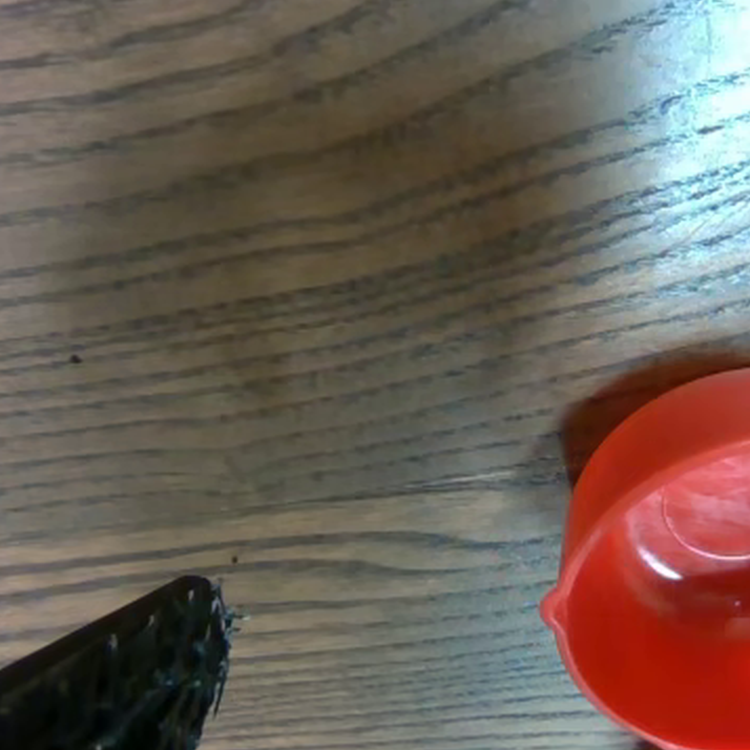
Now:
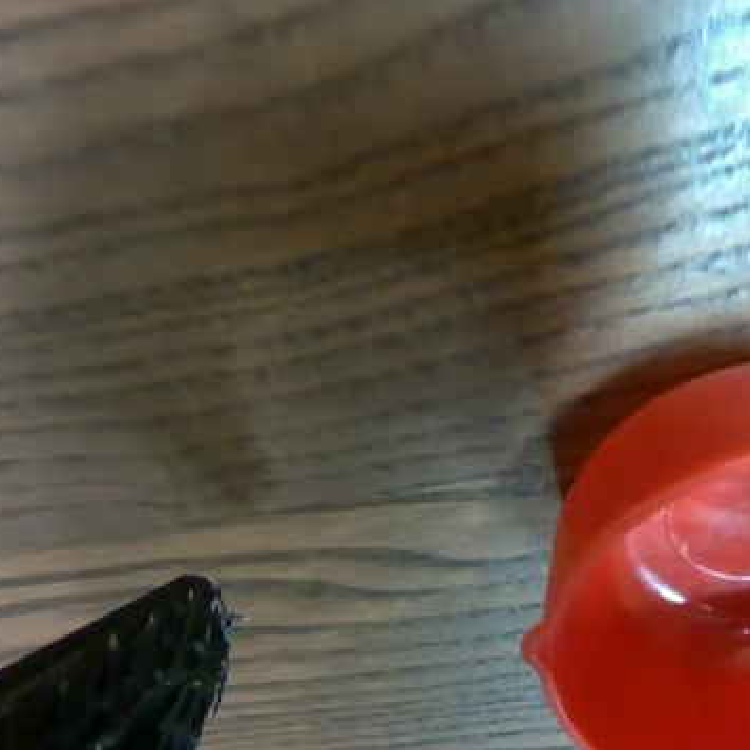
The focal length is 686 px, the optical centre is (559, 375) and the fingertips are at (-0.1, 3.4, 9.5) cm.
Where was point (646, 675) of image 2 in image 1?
[644, 641]
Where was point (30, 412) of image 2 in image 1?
[112, 412]
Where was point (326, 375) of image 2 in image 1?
[369, 379]
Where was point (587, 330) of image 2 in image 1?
[593, 342]
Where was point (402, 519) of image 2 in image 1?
[431, 507]
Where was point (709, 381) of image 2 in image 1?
[698, 386]
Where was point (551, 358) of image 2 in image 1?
[562, 365]
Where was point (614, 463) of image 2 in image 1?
[617, 455]
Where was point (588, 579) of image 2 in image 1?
[595, 556]
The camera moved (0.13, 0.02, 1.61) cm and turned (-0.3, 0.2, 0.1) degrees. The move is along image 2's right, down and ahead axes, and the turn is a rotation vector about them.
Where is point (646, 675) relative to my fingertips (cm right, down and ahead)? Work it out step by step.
In image 1: (644, 641)
Lens distortion: small
With the camera's turn undone = (644, 641) rotated by (0.3, -0.2, -0.1) degrees = (642, 637)
Disparity in y = 637 - 675 = -38 px
Pixels from centre = 637 - 375 = 262 px
Depth = (focal length * move down - pixels from centre * move ahead) / disparity = (686 * 0.02 - 262 * 1.61) / (-38) = (13.72 - 421.82) / (-38) = -408.1 / (-38) = 10.7 cm
Right of the camera = (x - centre x) * depth / focal length = (646 - 559) * 10.7 / 686 = 1.4 cm
Down from the camera = (y - centre y) * depth / focal length = (675 - 375) * 10.7 / 686 = 4.7 cm
Offset = (right, down, depth) - fingertips = (1.4, 4.7, 10.7) - (-0.1, 3.4, 9.5) = (1.5, 1.3, 1.2) cm
Would the fingertips close on that exact spot? maybe
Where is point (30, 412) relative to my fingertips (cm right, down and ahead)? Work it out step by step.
In image 1: (112, 412)
Lens distortion: small
With the camera's turn undone = (112, 412) rotated by (0.3, -0.2, -0.1) degrees = (109, 409)
Disparity in x = 109 - 30 = 79 px
Pixels from centre = 109 - 559 = -450 px
Depth = (focal length * move right - pixels from centre * move ahead) / disparity = (686 * 0.13 - (-450) * 1.61) / 79 = (89.18 - (-724.5)) / 79 = 813.68 / 79 = 10.3 cm
Right of the camera: about -8.1 cm
Down from the camera: about 0.6 cm
Offset = (right, down, depth) - fingertips = (-8.1, 0.6, 10.3) - (-0.1, 3.4, 9.5) = (-8.0, -2.8, 0.8) cm
Would the fingertips close on that exact spot? no
